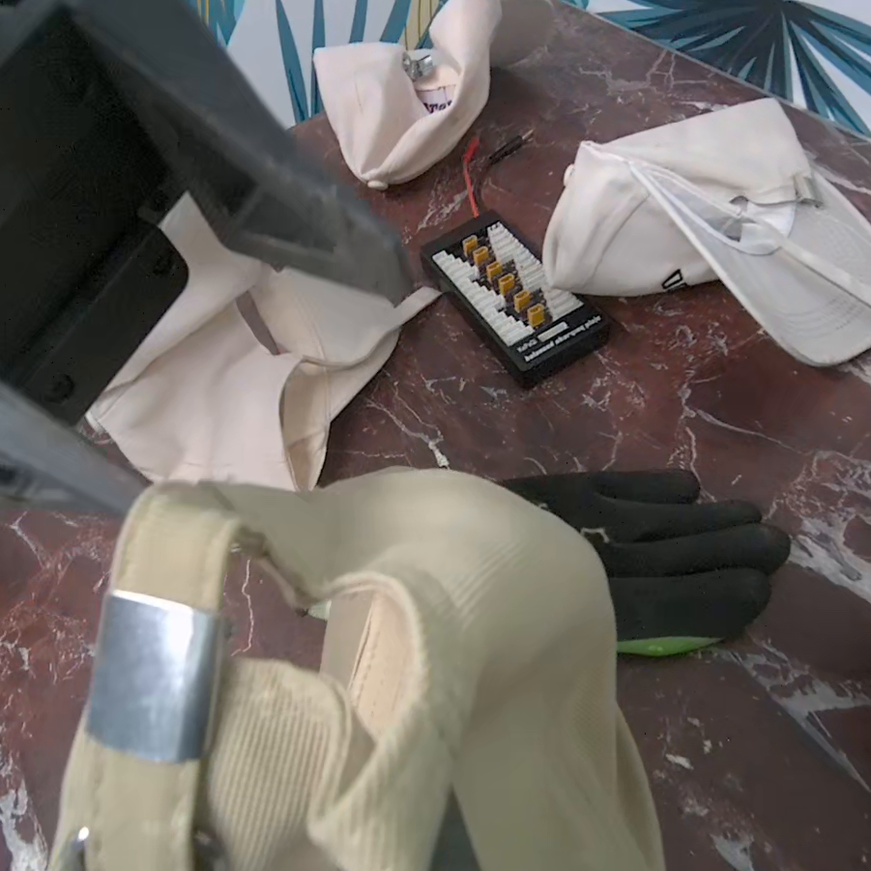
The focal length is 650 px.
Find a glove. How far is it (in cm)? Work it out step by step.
Location: (690, 558)
Opposite edges: (644, 471), (649, 655)
Span in the image = √((649 - 644)² + (655 - 471)²) = 184 px
Actual span ≈ 9.0 cm
Depth = focal length × actual span / span in the image = 650 × 9.0 / 184 = 31.8 cm
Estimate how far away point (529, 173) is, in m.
0.547
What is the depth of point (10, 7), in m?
0.131
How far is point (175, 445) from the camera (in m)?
0.419
